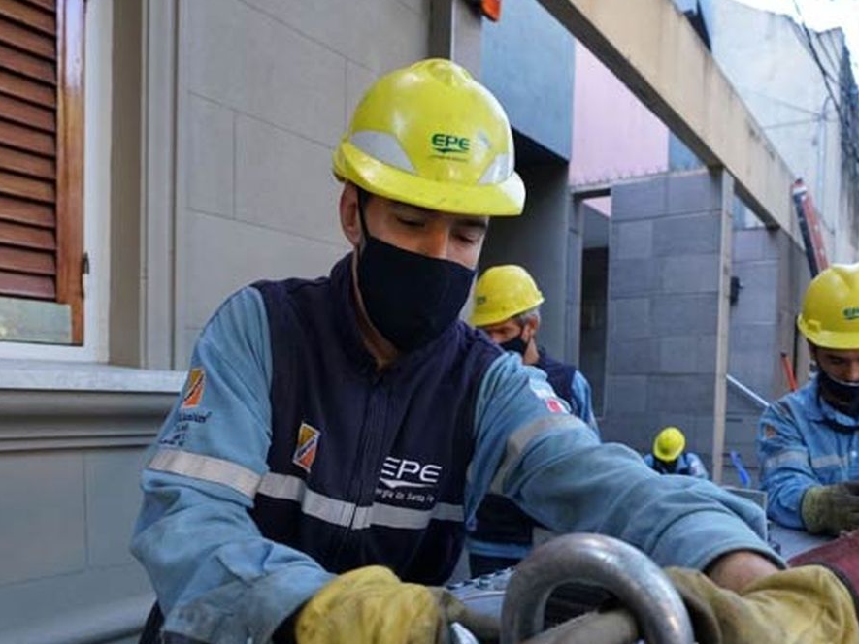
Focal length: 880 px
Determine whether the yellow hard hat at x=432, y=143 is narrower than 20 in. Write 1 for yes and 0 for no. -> 1
